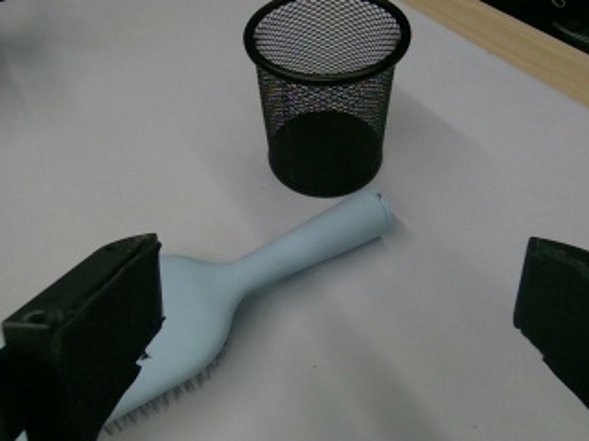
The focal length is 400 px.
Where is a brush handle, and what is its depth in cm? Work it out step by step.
Pixel: (356, 221)
Edges: (232, 282), (387, 205)
Size in the image = √((387 - 232)² + (282 - 205)²) = 173 px
Physical size ≈ 9.9 cm
Depth = focal length × physical size / size in the image = 400 × 9.9 / 173 = 22.9 cm
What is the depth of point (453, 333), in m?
0.218
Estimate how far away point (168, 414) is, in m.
0.206
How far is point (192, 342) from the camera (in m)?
0.190
